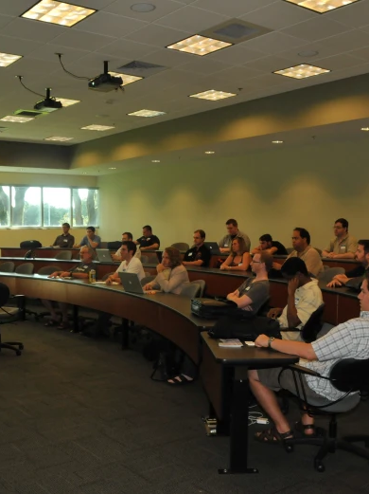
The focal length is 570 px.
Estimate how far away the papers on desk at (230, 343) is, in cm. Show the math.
Endpoints: (218, 343), (242, 343)
Physical size ≈ 16.3 cm
Size in pixels = 242 - 218 = 24 px
Distance from the camera = focal length * physical size / size in pixels = 570 * 16.3 / 24 = 387.1 cm
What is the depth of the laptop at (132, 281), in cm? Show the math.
Endpoints: (119, 272), (143, 293)
Physical size ≈ 36.9 cm
Size in pixels = sqrt((143 - 119)^2 + (293 - 272)^2) = 32 px
Distance from the camera = focal length * physical size / size in pixels = 570 * 36.9 / 32 = 657.3 cm
